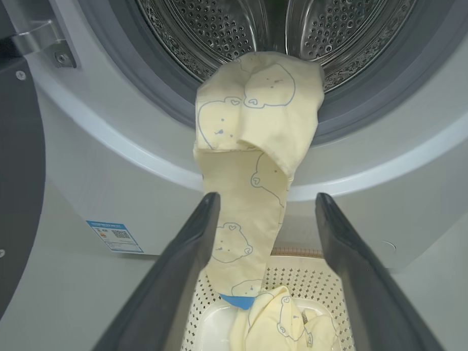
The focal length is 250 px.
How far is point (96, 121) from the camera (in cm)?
25.8
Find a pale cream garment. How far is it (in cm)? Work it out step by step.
Pixel: (271, 329)
Edge pixels: (235, 319), (330, 319)
Size in the image = 330 - 235 = 95 px
Real size ~ 15.7 cm
Distance = focal length * real size / size in the image = 250 * 15.7 / 95 = 41.3 cm
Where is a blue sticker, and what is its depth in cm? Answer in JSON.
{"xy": [113, 233], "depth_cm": 40.3}
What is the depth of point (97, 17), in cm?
19.7
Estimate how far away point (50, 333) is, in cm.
39.2
